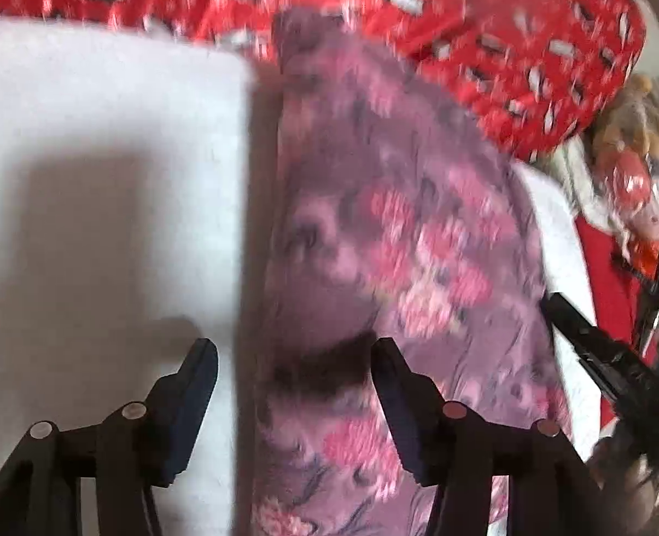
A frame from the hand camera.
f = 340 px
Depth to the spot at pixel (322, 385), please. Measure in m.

0.118 m

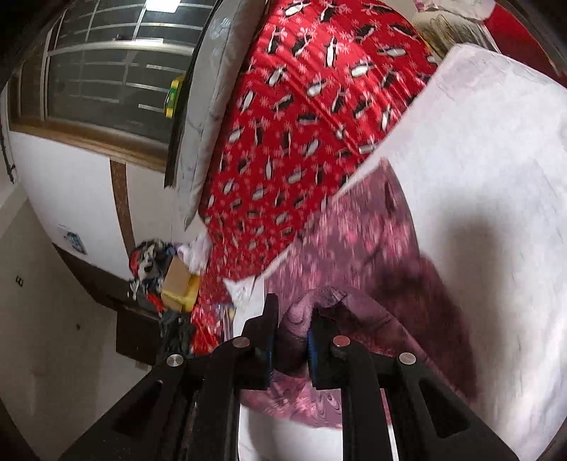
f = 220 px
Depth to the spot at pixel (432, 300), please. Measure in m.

0.170 m

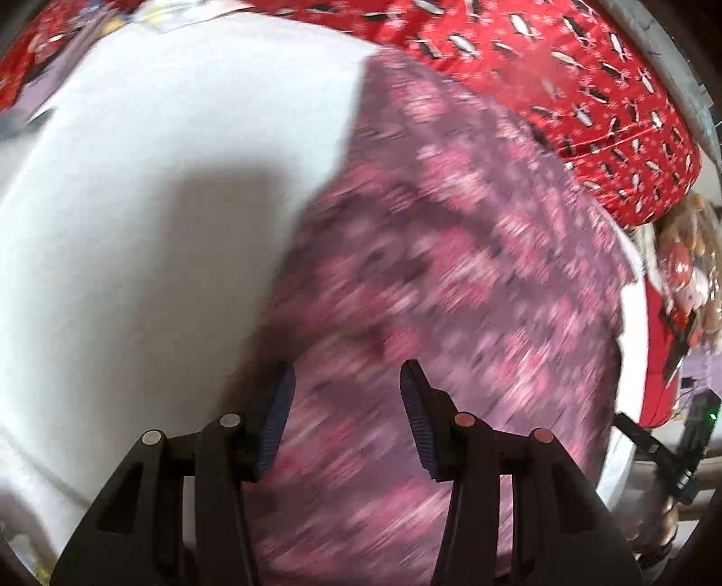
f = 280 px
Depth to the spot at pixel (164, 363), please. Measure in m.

0.150 m

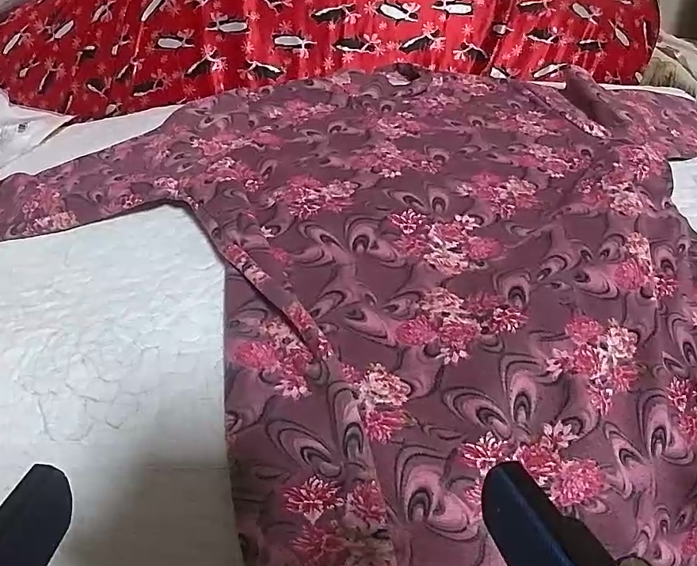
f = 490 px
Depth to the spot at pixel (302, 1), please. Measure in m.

0.559 m

